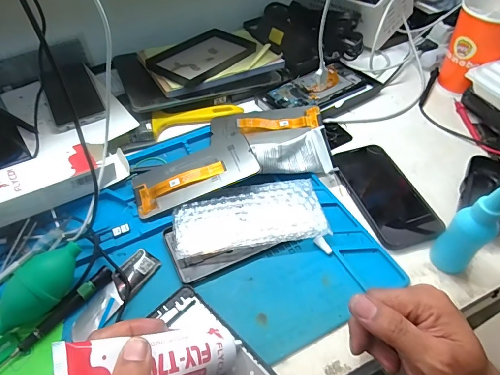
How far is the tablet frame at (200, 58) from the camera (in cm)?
59.6
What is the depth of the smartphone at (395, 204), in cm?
44.1
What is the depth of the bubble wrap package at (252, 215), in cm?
41.8
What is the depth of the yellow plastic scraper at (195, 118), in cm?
55.3
